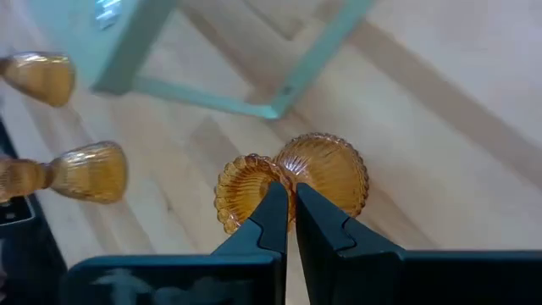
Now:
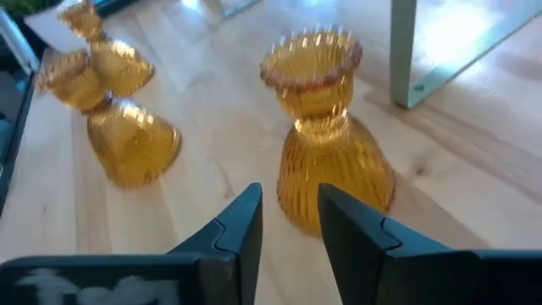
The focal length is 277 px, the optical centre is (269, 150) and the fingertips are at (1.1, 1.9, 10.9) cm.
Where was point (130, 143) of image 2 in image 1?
[95, 173]
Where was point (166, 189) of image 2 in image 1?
[132, 203]
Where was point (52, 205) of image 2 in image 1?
[72, 216]
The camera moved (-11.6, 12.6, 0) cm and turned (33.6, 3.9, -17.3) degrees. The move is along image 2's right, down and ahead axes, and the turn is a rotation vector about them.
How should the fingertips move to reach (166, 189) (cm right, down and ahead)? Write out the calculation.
Same point in image 1: (132, 203)
Lens distortion: small
With the camera's turn undone = (132, 203) rotated by (-33.6, -3.9, 17.3) degrees = (17, 352)
Shift in y = 352 - 189 = 163 px
Pixels from centre = 352 - 150 = 202 px
Depth = (focal length · move down - pixels from centre · move ahead) / shift = (277 · 12.6 - 202 · 0) / 163 = (3490.2 - 0) / 163 = 3490.2 / 163 = 21.4 cm
Right of the camera = (x - centre x) · depth / focal length = (166 - 269) · 21.4 / 277 = -8.0 cm
Down from the camera = (y - centre y) · depth / focal length = (189 - 150) · 21.4 / 277 = 3.0 cm
From the fingertips = (right, down, depth) - fingertips = (-8.0, 3.0, 21.4) - (1.1, 1.9, 10.9) = (-9.1, 1.1, 10.5) cm
If I closed now, would that point be between the fingertips? no
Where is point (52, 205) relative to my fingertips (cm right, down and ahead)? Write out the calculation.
Same point in image 1: (72, 216)
Lens distortion: small
With the camera's turn undone = (72, 216) rotated by (-33.6, -3.9, 17.3) degrees = (-75, 347)
Shift in y = 347 - 205 = 142 px
Pixels from centre = 347 - 150 = 197 px
Depth = (focal length · move down - pixels from centre · move ahead) / shift = (277 · 12.6 - 197 · 0) / 142 = (3490.2 - 0) / 142 = 3490.2 / 142 = 24.6 cm
Right of the camera ≈ -19.5 cm
Down from the camera ≈ 4.9 cm
From the fingertips = (right, down, depth) - fingertips = (-19.5, 4.9, 24.6) - (1.1, 1.9, 10.9) = (-20.6, 3.0, 13.7) cm
If I closed now, would that point be between the fingertips? no
